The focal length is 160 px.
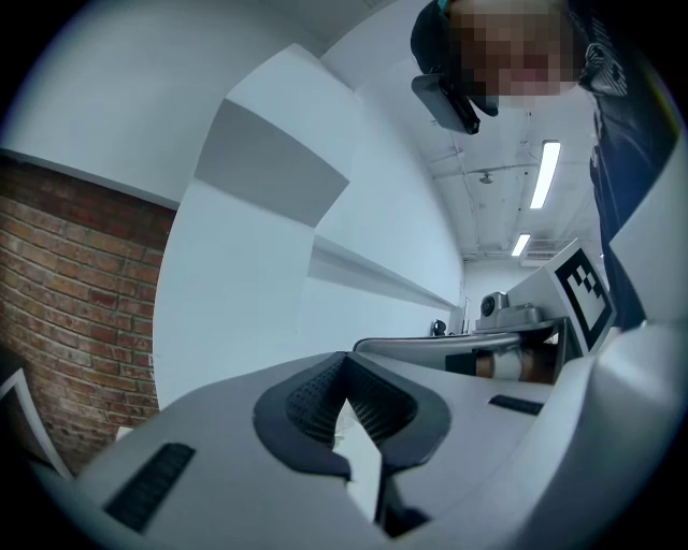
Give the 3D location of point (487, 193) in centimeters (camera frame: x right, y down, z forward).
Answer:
(239.9, -134.5, 201.5)

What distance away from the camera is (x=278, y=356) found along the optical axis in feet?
1.490

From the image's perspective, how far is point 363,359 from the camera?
94mm

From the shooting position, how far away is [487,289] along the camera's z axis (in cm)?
365.1

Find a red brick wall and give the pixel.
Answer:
(66, 289)

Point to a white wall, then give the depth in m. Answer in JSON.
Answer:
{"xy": [237, 310], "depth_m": 0.375}

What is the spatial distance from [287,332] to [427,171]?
2325 mm

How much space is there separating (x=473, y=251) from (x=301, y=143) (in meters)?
4.911

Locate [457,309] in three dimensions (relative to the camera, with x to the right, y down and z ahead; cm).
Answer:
(285.9, 91.1, 355.2)

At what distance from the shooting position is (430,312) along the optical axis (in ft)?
6.991

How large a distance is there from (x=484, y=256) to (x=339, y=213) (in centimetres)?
505.3

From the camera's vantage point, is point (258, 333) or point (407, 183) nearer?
point (258, 333)

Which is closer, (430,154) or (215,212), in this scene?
(215,212)

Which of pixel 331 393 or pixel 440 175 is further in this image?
pixel 440 175

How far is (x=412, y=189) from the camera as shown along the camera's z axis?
128.8 centimetres

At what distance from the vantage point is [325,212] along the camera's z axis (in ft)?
1.677

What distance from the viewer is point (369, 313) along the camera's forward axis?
107.4 cm

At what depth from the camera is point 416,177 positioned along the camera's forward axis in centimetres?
140.5

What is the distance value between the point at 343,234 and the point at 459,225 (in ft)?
10.834
